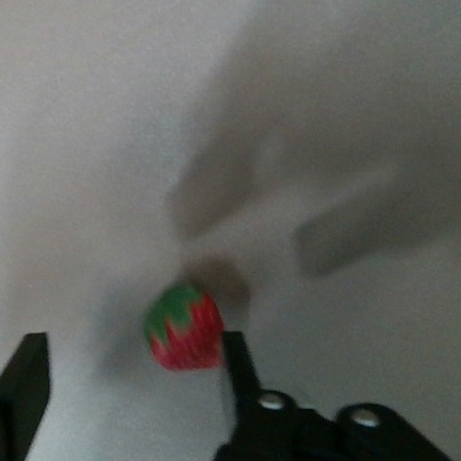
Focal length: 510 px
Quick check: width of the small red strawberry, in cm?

Roughly 3 cm

